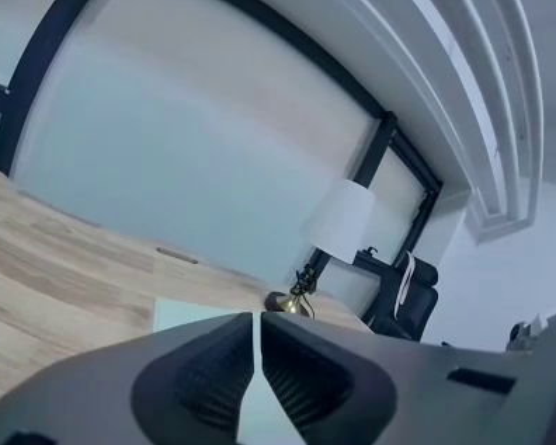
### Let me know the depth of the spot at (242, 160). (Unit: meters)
I'd say 0.884 m.

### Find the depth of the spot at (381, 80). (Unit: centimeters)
Roughly 86.3 cm from the viewpoint.

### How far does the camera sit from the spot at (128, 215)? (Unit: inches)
Roughly 29.3 in.

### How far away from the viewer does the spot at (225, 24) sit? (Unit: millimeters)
Roughly 663 mm from the viewpoint.

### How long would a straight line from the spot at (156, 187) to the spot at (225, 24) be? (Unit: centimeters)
~75.5 cm

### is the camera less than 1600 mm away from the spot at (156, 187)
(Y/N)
Y

